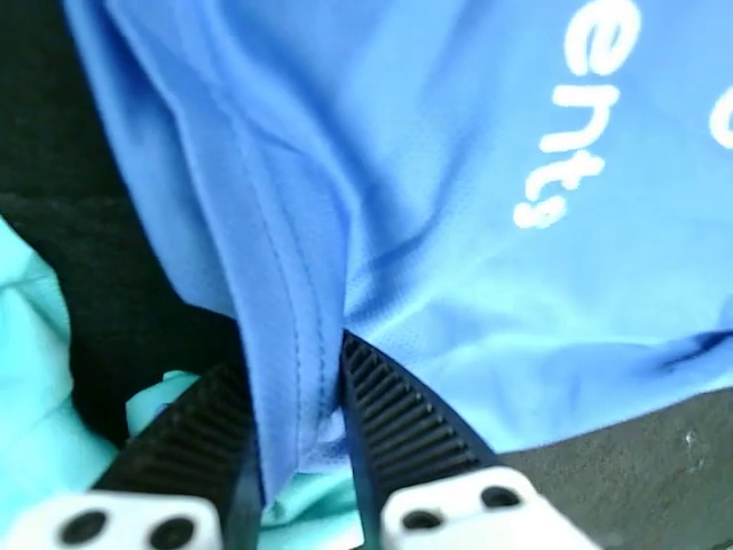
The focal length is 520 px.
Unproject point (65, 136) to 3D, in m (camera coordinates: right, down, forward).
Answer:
(-0.072, -0.033, 0.124)

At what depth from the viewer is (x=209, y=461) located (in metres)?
0.088

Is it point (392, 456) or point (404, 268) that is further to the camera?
point (404, 268)

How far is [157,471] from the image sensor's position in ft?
0.270

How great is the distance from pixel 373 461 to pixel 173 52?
0.298 ft

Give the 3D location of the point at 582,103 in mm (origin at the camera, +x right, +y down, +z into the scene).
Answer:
(55, -43, 133)

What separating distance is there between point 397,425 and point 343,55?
7.7 centimetres

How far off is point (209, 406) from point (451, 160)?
79mm

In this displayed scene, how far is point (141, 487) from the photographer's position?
0.079 meters

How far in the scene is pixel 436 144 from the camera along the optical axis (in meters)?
0.126

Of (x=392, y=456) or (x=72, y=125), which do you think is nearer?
(x=392, y=456)

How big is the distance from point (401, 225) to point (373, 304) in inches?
0.87

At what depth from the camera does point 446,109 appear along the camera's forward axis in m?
0.123

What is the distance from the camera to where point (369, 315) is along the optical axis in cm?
13.6

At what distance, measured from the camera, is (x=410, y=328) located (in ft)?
0.463

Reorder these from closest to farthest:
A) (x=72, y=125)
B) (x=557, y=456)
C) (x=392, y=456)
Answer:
1. (x=392, y=456)
2. (x=72, y=125)
3. (x=557, y=456)

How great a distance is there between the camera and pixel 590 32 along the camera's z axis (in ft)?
0.412
